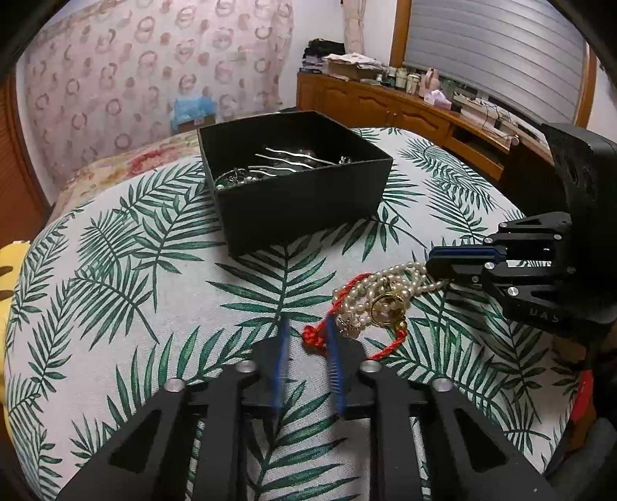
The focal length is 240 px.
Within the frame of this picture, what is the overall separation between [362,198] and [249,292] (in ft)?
0.353

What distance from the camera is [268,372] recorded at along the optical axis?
0.080m

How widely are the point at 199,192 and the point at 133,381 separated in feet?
0.573

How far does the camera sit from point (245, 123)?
19.7cm

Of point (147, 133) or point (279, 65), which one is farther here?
point (279, 65)

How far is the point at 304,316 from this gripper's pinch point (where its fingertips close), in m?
0.006

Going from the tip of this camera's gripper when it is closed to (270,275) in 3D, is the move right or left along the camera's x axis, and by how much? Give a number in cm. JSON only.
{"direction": "left", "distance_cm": 2.4}

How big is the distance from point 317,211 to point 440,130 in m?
1.277

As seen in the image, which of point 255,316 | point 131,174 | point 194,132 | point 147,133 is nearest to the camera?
point 255,316

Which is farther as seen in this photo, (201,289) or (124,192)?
(124,192)

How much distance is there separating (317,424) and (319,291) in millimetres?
79

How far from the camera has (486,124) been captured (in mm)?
953

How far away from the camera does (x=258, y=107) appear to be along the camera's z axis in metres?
1.732

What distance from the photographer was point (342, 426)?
9.6 cm

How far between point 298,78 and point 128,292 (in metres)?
2.337

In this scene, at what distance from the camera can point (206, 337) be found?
0.396 ft

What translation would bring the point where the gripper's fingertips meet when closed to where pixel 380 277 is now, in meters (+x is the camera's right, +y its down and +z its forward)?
(0.047, -0.025, 0.018)

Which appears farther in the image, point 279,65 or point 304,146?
point 279,65

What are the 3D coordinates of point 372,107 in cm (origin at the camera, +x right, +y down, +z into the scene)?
(42.4, -102.1, 128.3)

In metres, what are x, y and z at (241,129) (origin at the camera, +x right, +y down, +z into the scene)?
(-0.065, -0.130, 0.199)

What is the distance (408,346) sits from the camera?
0.125 m

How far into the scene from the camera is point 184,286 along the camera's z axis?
140mm

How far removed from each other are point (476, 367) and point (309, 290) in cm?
12.4

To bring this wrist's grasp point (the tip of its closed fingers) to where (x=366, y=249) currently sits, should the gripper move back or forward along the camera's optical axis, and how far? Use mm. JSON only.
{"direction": "forward", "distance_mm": 41}

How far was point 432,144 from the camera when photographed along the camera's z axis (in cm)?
35.3

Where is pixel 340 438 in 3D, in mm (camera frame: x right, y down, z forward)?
(16, 86, 92)

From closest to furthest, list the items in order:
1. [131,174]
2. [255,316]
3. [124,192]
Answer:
[255,316] < [124,192] < [131,174]
